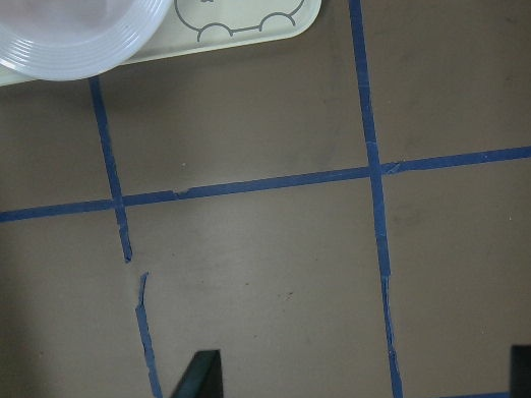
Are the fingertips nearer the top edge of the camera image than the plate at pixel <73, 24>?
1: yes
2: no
2
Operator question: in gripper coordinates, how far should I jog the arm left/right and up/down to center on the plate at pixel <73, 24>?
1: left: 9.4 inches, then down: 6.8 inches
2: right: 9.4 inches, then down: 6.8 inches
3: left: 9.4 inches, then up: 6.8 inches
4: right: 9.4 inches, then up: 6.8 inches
3
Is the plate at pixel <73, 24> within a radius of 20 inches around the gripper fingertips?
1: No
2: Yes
2
